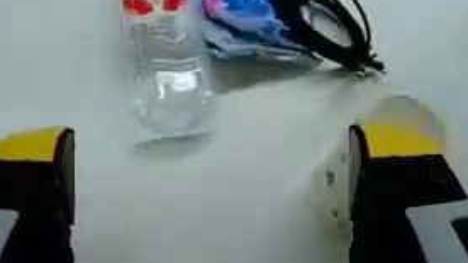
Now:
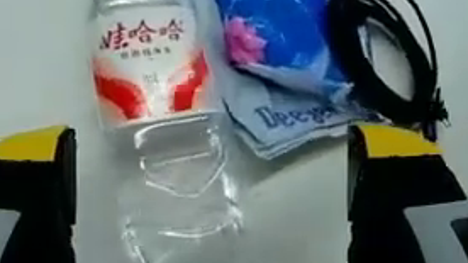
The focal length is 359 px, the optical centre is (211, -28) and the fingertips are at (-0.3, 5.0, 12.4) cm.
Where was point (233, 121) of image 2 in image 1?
[207, 43]
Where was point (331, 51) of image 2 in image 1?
[275, 12]
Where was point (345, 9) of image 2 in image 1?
out of view
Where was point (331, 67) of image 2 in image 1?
[274, 19]
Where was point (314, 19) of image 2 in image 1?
out of view
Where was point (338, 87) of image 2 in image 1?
[277, 26]
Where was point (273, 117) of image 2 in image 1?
[233, 43]
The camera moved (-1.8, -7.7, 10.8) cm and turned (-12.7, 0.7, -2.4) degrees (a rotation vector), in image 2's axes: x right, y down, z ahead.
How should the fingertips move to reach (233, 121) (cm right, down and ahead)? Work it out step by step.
Match in image 1: (207, 43)
Lens distortion: noticeable, but triangulation still works here
Without the rotation = (207, 43) rotated by (12.7, -0.7, 2.4) degrees = (201, -38)
Shift in y = -38 − 121 = -159 px
Pixels from centre = -38 − (-28) = -10 px
Depth = (focal length × move down − pixels from centre × move ahead) ÷ shift = (359 × (-7.7) − (-10) × 10.8) ÷ (-159) = (-2764.3 − (-108)) ÷ (-159) = -2656.3 ÷ (-159) = 16.7 cm
Right of the camera ≈ 1.1 cm
Down from the camera ≈ 7.4 cm
From the fingertips = (right, down, depth) − fingertips = (1.1, 7.4, 16.7) − (-0.3, 5.0, 12.4) = (1.4, 2.4, 4.3) cm
Between the fingers? no
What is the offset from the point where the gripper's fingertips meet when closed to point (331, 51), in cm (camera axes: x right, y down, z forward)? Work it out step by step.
Match in image 1: (275, 12)
Lens distortion: small
Without the rotation = (275, 12) rotated by (12.7, -0.7, 2.4) degrees = (270, -65)
Shift in y = -65 − 51 = -116 px
Pixels from centre = -65 − (-28) = -37 px
Depth = (focal length × move down − pixels from centre × move ahead) ÷ shift = (359 × (-7.7) − (-37) × 10.8) ÷ (-116) = (-2764.3 − (-399.6)) ÷ (-116) = -2364.7 ÷ (-116) = 20.4 cm
Right of the camera ≈ 7.2 cm
Down from the camera ≈ 4.7 cm
From the fingertips = (right, down, depth) − fingertips = (7.2, 4.7, 20.4) − (-0.3, 5.0, 12.4) = (7.5, -0.3, 8.0) cm
Between the fingers? no
